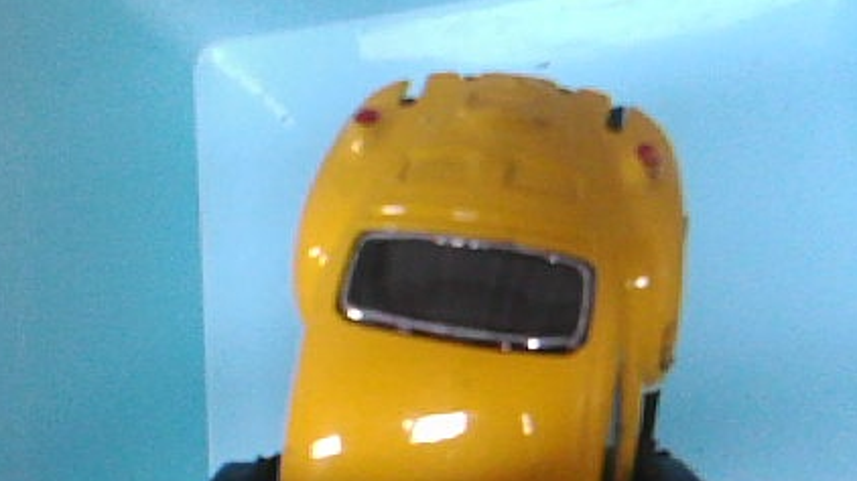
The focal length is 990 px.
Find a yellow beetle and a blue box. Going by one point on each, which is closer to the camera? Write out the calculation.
Yellow beetle: at (494, 228), depth: about 10.8 cm
Blue box: at (855, 37), depth: about 29.6 cm
Depths: 10.8 < 29.6
Closer to the camera: yellow beetle
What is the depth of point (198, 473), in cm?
30.2
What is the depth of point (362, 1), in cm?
31.6
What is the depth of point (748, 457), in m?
0.282
